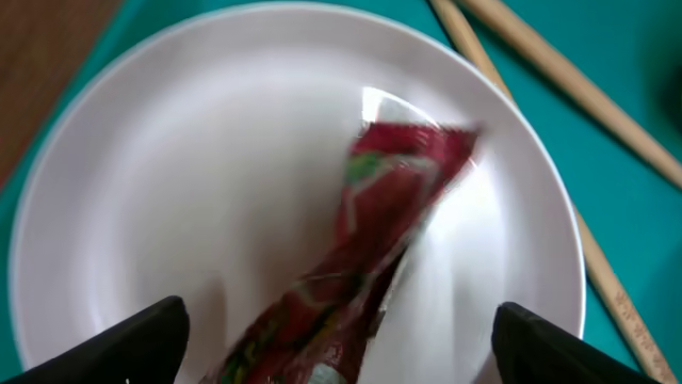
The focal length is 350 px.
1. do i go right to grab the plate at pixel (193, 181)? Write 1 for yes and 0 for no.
0
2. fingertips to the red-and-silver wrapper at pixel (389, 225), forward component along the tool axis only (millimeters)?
24 millimetres
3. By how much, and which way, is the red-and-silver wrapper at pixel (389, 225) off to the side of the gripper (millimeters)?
Right by 16 millimetres
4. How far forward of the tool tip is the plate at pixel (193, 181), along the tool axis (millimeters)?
51 millimetres
